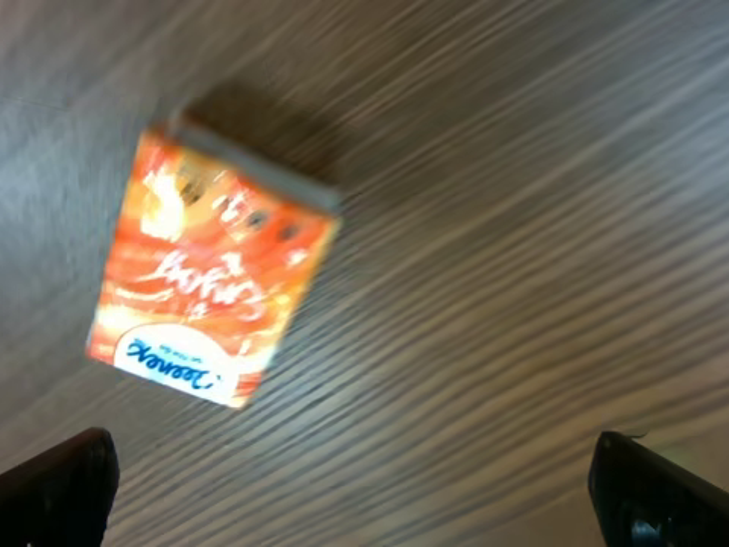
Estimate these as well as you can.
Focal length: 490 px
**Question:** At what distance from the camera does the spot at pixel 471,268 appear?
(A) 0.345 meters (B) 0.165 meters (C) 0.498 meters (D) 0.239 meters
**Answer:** B

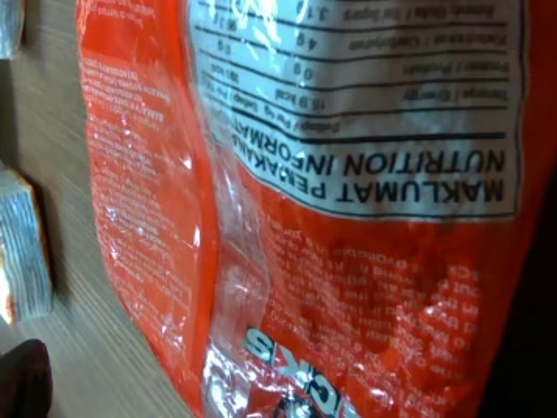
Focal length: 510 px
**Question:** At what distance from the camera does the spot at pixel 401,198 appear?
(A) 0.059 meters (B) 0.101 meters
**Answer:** A

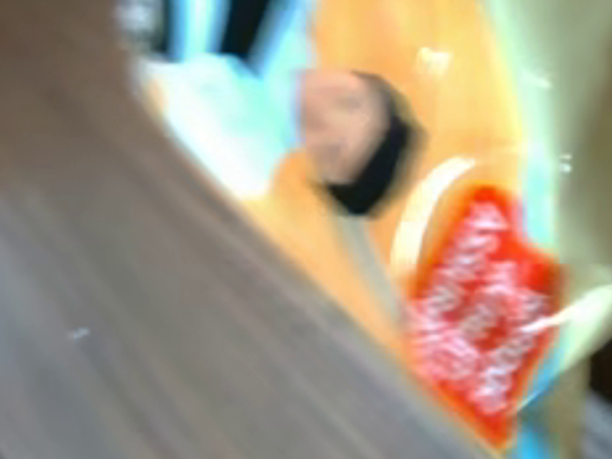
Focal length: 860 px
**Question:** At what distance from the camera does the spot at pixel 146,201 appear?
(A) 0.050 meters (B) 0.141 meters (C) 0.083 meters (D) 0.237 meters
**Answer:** D

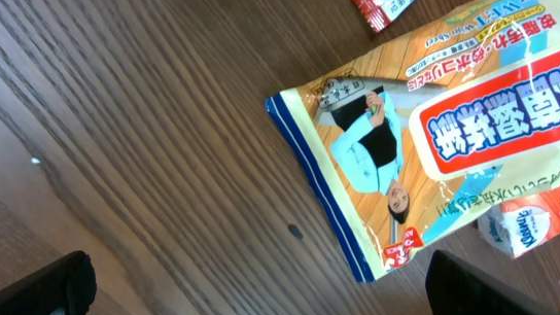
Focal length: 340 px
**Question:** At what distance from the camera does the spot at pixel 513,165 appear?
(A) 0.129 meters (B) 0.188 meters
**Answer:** B

